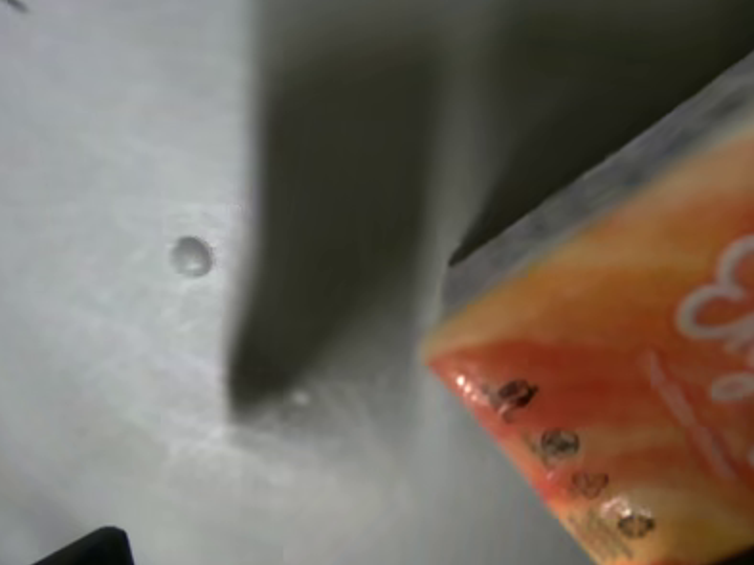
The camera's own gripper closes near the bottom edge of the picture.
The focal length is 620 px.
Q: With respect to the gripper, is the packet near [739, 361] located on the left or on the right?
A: Right.
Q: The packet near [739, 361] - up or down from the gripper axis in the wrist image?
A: Up.
